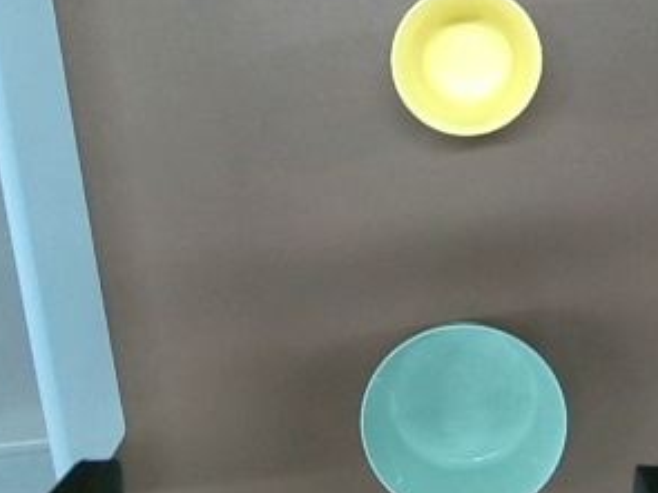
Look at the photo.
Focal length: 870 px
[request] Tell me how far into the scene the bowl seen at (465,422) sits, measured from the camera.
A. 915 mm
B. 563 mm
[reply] B
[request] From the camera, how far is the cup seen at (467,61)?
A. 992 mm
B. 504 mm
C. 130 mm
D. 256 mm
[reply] B
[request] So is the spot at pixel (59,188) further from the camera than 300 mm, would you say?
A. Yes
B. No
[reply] A
